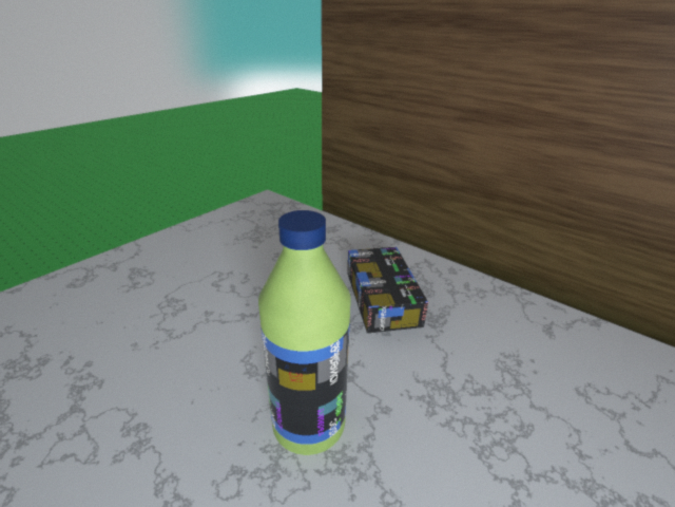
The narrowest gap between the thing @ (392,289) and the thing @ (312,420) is 3.7 in.
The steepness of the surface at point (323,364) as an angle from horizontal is 90 deg.
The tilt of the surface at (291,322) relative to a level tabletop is 65 deg.
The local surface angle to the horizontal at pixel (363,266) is 0 deg.
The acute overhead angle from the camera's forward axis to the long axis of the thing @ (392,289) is 10 deg.
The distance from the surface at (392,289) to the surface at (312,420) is 7.6 in.
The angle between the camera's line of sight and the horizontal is 32 deg.
